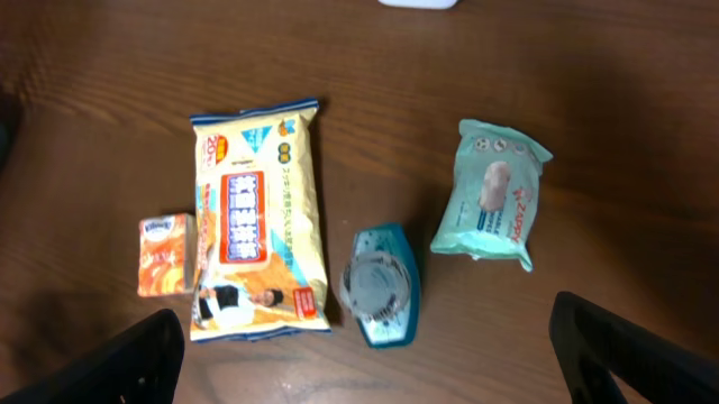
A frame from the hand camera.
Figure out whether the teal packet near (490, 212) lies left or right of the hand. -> Should be right.
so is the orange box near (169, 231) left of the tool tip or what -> yes
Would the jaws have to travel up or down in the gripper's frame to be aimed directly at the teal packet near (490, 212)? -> It's down.
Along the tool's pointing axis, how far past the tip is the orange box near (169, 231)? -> The orange box near (169, 231): 8.9 inches.
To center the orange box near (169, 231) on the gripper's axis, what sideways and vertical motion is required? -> Move the gripper 7.0 inches to the left and 3.9 inches down.
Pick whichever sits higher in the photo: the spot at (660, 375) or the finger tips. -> The finger tips are higher in the photo.
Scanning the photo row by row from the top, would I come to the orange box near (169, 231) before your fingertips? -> Yes.
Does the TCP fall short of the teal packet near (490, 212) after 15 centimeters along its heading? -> yes
